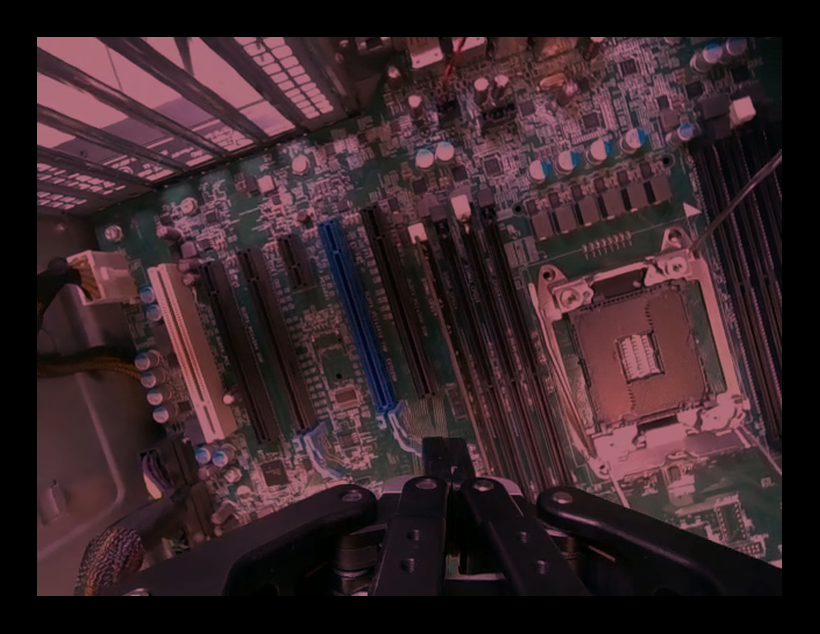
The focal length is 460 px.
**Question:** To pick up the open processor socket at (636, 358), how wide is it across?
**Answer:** 7.7 centimeters

